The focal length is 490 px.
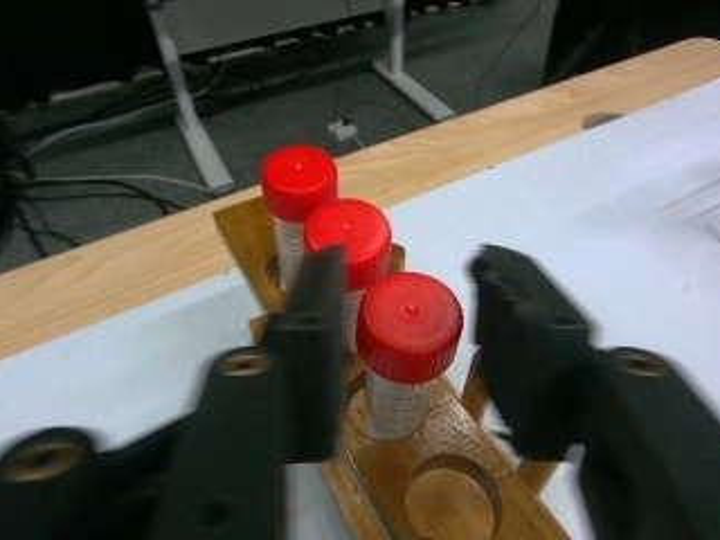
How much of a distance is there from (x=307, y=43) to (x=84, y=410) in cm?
208.5

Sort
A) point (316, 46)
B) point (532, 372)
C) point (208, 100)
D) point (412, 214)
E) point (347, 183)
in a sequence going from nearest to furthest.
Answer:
point (532, 372), point (412, 214), point (347, 183), point (208, 100), point (316, 46)

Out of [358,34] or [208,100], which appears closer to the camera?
[208,100]

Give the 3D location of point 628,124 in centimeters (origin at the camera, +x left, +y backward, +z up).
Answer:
(-21.7, -38.8, 11.7)

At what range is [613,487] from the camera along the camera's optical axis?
0.060 meters

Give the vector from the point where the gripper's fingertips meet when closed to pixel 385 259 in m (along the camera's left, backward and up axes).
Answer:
(0.006, 0.012, 0.010)

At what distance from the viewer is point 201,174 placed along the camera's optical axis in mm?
1412

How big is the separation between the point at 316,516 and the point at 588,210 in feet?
0.822

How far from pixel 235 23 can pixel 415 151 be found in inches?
51.84

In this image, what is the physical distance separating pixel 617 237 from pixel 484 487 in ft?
0.765

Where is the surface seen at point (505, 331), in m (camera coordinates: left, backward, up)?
(-0.024, -0.080, -0.010)

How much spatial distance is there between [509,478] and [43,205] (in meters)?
1.574

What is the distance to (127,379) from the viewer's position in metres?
0.243

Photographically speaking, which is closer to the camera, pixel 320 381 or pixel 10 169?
pixel 320 381

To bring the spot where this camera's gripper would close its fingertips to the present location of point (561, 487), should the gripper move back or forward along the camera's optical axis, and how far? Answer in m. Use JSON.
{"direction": "forward", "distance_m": 0.085}

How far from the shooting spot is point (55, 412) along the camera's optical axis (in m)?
0.233

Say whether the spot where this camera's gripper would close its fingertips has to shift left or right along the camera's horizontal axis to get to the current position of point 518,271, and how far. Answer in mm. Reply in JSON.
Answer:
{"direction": "right", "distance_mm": 17}

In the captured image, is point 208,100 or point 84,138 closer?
point 84,138

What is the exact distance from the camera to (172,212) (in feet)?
4.344

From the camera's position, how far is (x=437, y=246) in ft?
0.983

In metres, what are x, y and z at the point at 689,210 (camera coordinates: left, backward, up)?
(-0.216, -0.314, 0.039)

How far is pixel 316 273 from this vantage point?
0.088m

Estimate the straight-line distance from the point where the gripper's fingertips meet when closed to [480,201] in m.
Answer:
0.232

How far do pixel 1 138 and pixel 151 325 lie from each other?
4.126 ft

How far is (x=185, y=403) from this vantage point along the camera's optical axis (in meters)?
0.232

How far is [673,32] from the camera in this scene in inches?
48.27

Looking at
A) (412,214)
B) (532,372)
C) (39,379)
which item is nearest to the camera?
(532,372)
